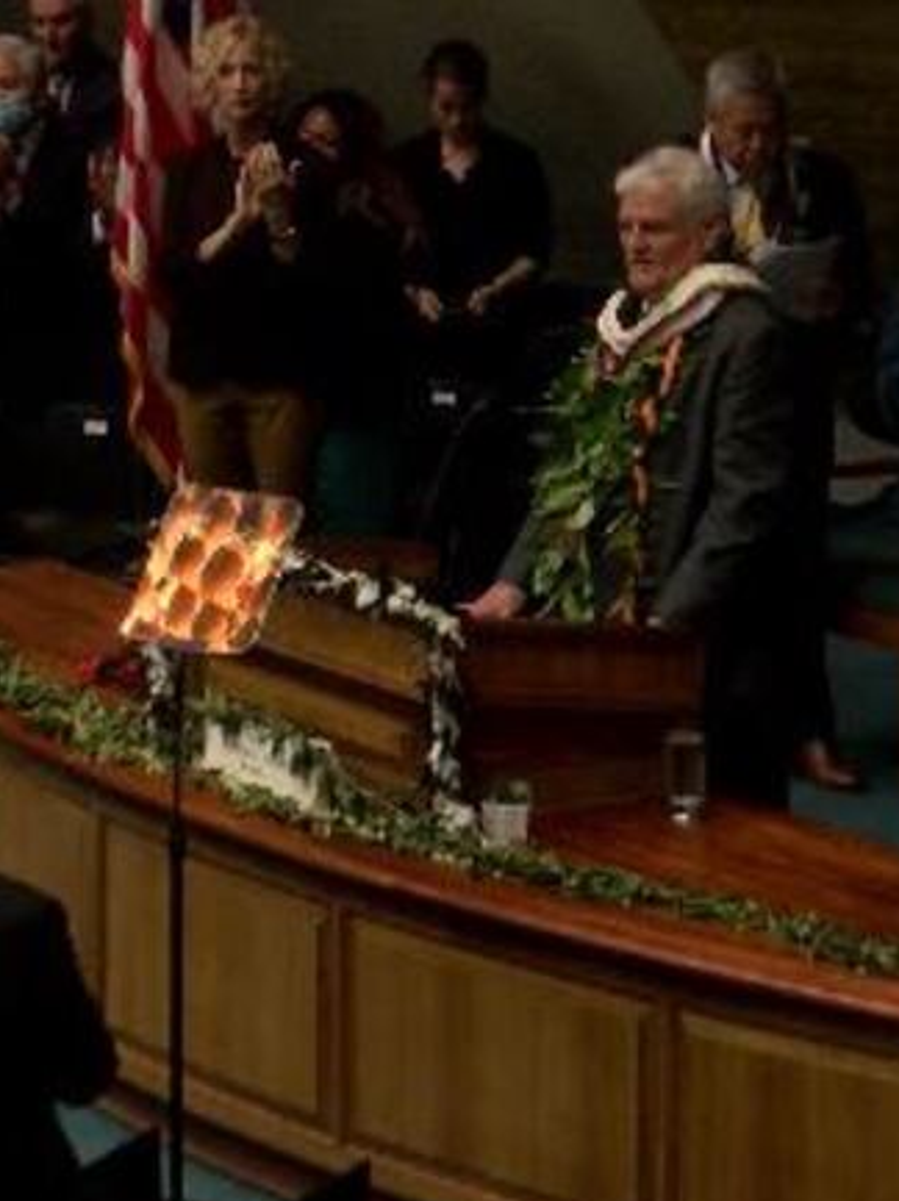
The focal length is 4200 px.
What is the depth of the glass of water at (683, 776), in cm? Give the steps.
Edge pixels: (683, 728), (687, 825)
Physical size: about 17.2 cm
Size in the image = sqrt((687 - 683)^2 + (825 - 728)^2) = 97 px
Depth = focal length * physical size / size in the image = 4200 * 17.2 / 97 = 744.7 cm
